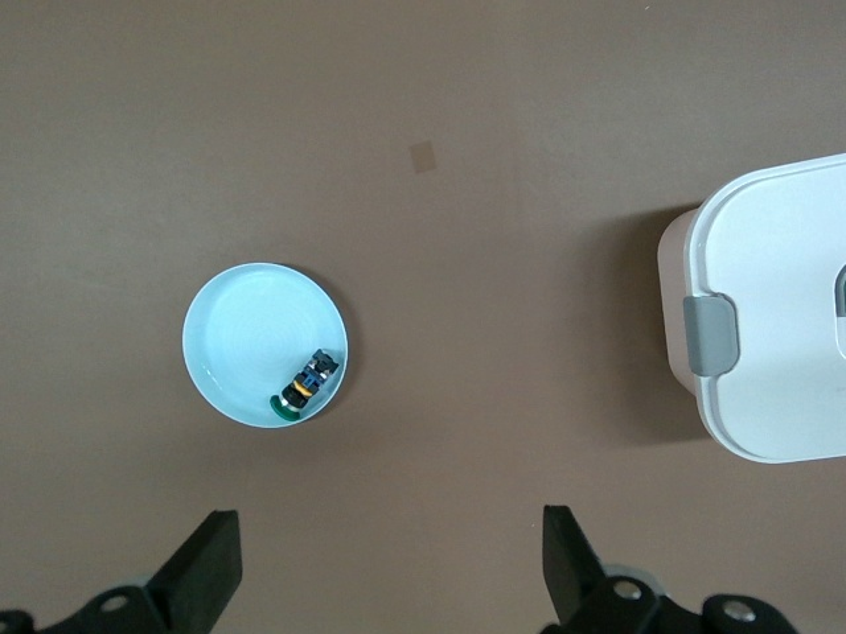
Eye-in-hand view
If the end effector should aim straight at the white box at <773, 318>, what in-plane move is needed?
Options: 28.1 centimeters to the left, then 4.4 centimeters up | 28.1 centimeters to the right, then 4.4 centimeters up | 28.1 centimeters to the left, then 4.4 centimeters down | 28.1 centimeters to the right, then 4.4 centimeters down
-> 28.1 centimeters to the right, then 4.4 centimeters up
Estimate how far the green cap at <303, 385> sits to the left or right of the gripper tips.
Options: 12.2 centimeters to the left | 12.2 centimeters to the right
-> 12.2 centimeters to the left
What is the distance between the camera and the white box at <773, 318>?
Options: 19.1 centimeters | 39.8 centimeters
-> 39.8 centimeters
